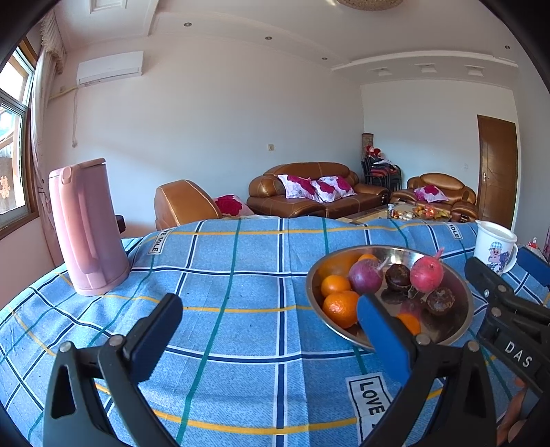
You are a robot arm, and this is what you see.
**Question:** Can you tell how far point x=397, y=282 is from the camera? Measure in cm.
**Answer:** Estimated at 25.1 cm.

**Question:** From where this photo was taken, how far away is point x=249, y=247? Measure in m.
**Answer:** About 0.358 m.

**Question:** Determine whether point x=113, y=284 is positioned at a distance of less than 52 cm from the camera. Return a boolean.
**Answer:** true

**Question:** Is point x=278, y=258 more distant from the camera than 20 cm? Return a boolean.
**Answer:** true

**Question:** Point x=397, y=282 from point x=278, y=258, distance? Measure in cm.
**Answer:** I'd say 19.3 cm.

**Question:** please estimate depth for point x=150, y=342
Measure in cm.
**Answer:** Approximately 6.7 cm.

